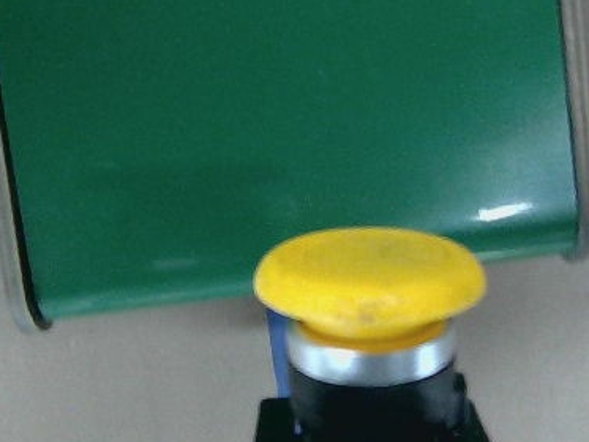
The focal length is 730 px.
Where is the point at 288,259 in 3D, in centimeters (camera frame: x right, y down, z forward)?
(-0.1, 0.7, 13.9)

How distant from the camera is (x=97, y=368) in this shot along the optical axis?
10.87 inches

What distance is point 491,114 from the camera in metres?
0.193

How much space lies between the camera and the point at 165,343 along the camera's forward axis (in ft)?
0.902

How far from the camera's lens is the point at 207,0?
18.9cm

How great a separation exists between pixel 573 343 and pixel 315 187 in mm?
142

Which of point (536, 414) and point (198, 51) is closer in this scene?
point (198, 51)

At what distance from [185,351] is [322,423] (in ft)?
0.498

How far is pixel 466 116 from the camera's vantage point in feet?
0.633

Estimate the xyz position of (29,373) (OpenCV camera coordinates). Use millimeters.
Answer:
(-97, 56, 276)

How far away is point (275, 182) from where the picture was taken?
19.5 centimetres

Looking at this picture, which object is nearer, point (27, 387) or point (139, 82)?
point (139, 82)

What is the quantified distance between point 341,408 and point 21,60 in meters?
0.124

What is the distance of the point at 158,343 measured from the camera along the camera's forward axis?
0.902 feet

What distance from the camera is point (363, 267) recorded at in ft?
0.442

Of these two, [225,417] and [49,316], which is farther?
[225,417]

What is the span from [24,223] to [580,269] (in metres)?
0.196

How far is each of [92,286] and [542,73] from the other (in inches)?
5.23

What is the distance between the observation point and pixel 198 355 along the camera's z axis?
0.276 meters

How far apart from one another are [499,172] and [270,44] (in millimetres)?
70

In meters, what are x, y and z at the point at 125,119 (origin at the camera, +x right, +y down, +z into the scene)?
(-0.044, -0.027, 0.192)
